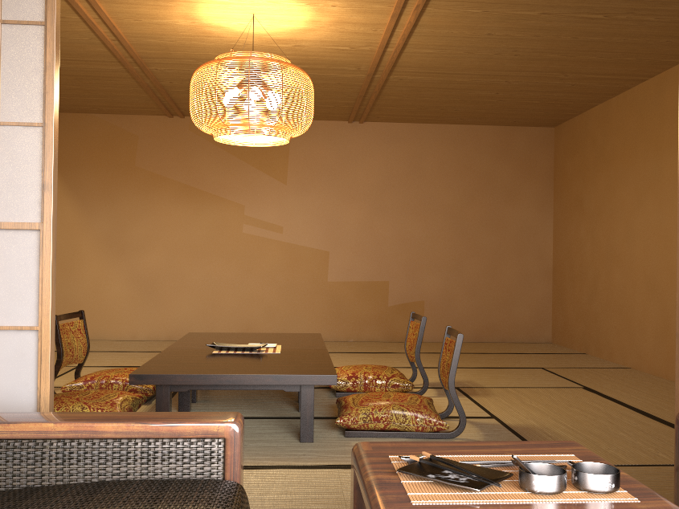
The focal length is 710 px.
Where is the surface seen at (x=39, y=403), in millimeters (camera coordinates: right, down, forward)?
(-863, 429, 2061)

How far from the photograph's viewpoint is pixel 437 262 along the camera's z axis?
26.7 ft

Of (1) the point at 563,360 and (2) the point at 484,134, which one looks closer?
(1) the point at 563,360

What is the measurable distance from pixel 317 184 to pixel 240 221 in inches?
37.8

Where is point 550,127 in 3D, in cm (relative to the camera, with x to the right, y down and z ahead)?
(245, -148, 824)

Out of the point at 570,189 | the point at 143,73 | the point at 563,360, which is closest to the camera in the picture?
the point at 143,73

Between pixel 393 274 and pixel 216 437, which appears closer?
pixel 216 437

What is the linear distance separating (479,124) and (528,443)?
22.7 ft

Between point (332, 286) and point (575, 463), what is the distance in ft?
22.1

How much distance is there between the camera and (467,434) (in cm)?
377

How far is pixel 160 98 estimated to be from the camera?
7088mm

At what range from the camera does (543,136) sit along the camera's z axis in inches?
324

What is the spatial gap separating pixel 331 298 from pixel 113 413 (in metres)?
6.31

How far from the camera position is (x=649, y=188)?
6005 millimetres

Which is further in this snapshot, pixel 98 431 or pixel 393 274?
pixel 393 274

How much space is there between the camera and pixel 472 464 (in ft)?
4.73

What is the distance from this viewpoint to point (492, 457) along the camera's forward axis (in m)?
1.50

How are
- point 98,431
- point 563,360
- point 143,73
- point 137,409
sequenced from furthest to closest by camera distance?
point 563,360
point 143,73
point 137,409
point 98,431

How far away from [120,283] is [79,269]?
460 mm

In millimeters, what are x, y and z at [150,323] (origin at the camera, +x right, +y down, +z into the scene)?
(-2093, 762, 7920)

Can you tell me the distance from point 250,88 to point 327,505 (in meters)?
2.52

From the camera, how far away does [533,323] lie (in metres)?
8.21

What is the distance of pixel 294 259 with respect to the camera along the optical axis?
803 cm
